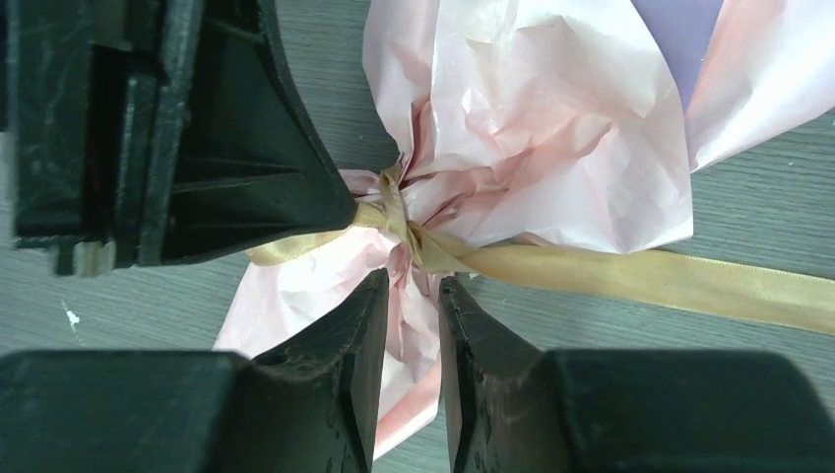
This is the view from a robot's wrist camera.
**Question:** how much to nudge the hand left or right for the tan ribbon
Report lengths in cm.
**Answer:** 11.3cm right

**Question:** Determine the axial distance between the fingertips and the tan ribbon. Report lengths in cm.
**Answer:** 3.2cm

